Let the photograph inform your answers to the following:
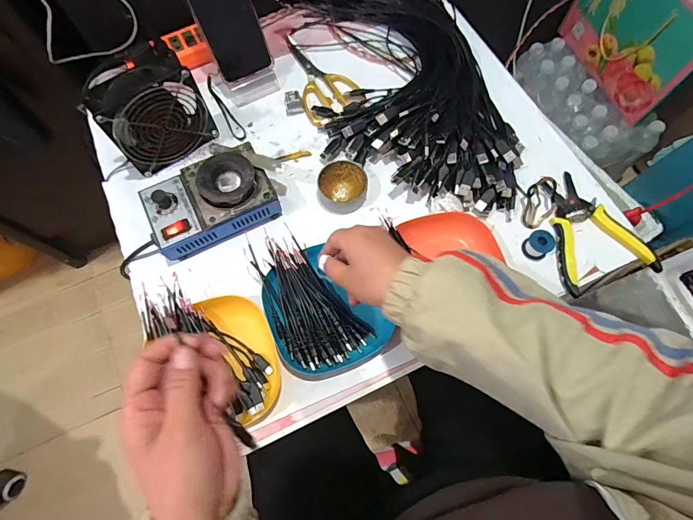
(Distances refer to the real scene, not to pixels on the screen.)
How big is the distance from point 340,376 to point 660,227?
761 mm

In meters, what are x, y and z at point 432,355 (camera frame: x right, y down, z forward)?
(0.073, 0.082, 0.329)

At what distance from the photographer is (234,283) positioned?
47.2 cm

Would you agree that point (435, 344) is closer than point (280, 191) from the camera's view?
Yes

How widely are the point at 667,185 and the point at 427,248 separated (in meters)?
0.604

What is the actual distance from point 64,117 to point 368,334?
619 mm

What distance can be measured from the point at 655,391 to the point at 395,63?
51.5 centimetres

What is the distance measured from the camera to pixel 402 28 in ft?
1.939

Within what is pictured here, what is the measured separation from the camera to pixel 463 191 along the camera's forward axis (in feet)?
1.553

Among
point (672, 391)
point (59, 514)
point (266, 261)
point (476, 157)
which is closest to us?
point (672, 391)

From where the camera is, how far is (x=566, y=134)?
0.928 meters

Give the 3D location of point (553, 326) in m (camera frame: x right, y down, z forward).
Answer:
(0.166, 0.054, 0.309)

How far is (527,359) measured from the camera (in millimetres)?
288

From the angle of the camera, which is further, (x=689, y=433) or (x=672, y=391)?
(x=672, y=391)

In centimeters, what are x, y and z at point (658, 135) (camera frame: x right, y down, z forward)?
(71.6, -28.6, 88.5)

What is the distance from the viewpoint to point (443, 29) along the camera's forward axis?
55.5 centimetres

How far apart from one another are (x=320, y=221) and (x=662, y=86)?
78.6 centimetres

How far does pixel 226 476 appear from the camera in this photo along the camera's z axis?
270mm

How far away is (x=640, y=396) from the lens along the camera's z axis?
282mm

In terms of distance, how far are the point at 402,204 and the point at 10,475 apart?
102.2 centimetres

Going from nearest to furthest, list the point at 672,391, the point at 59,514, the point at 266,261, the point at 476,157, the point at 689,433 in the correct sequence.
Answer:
the point at 689,433 < the point at 672,391 < the point at 266,261 < the point at 476,157 < the point at 59,514

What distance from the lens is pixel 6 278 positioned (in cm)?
101.7

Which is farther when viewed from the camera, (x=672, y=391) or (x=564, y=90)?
(x=564, y=90)
